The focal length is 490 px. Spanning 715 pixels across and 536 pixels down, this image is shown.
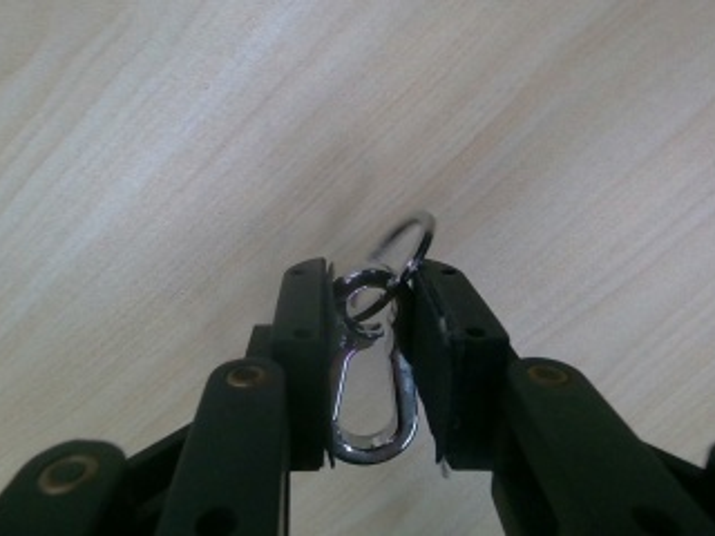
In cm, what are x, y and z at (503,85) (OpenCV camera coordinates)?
(3.9, -4.9, 13.4)

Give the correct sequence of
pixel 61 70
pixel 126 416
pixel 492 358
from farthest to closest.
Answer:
pixel 126 416
pixel 61 70
pixel 492 358

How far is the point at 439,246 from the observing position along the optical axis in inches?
5.61

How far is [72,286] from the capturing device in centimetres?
13.2

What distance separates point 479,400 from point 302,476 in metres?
0.096

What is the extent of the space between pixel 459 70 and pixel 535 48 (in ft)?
0.070

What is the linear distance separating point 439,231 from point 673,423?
0.104 meters

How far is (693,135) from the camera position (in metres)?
0.144

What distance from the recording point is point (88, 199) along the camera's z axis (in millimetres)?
127

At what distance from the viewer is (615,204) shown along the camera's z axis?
5.74 inches

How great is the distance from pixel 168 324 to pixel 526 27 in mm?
128

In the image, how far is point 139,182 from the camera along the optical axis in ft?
0.419

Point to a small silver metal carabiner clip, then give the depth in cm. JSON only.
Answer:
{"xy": [369, 403], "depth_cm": 14.6}

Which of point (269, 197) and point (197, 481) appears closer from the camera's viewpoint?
point (197, 481)

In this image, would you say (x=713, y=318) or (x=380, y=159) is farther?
(x=713, y=318)

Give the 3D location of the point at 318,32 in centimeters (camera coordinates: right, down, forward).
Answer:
(-1.0, -6.1, 12.5)

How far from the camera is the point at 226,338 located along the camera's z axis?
0.463 ft

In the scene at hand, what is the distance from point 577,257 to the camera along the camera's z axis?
148mm

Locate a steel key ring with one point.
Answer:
(405, 246)
